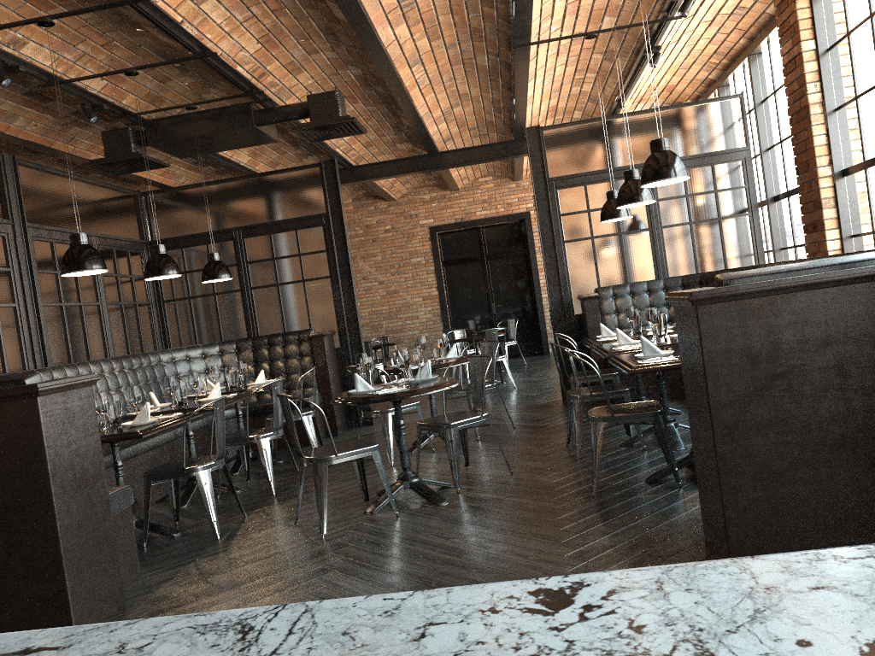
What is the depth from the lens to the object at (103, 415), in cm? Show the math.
Edge pixels: (98, 392), (107, 432)
True size across the line of sight ≈ 26.6 cm
Apparent size = sqrt((107 - 98)^2 + (432 - 392)^2) = 41 px
Focal length ≈ 760 px
Depth = focal length * true size / apparent size = 760 * 26.6 / 41 = 493.1 cm
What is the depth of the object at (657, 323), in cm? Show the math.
Edge pixels: (647, 316), (675, 325)
True size across the line of sight ≈ 25.6 cm
Apparent size = sqrt((675 - 647)^2 + (325 - 316)^2) = 29 px
Depth = focal length * true size / apparent size = 760 * 25.6 / 29 = 670.9 cm
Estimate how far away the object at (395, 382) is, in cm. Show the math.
Edge pixels: (384, 383), (408, 380)
True size across the line of sight ≈ 17.0 cm
Apparent size = sqrt((408 - 384)^2 + (383 - 380)^2) = 24 px
Depth = focal length * true size / apparent size = 760 * 17.0 / 24 = 538.3 cm
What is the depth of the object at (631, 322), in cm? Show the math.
Edge pixels: (632, 307), (632, 337)
True size across the line of sight ≈ 26.1 cm
Apparent size = 337 - 307 = 30 px
Depth = focal length * true size / apparent size = 760 * 26.1 / 30 = 661.2 cm
